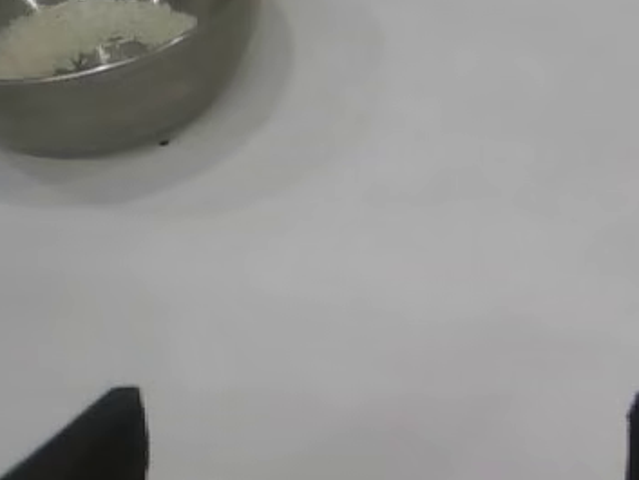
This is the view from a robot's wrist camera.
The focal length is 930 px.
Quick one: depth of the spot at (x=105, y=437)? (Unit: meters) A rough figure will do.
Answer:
~0.11 meters
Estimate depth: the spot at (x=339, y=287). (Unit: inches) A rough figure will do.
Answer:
~16 inches
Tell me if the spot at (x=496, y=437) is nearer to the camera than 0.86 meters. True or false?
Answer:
true
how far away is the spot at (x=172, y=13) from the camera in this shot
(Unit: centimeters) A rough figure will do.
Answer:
~51 centimeters
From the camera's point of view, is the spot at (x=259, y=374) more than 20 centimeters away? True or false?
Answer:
true
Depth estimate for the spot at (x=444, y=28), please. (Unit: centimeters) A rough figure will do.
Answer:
~50 centimeters
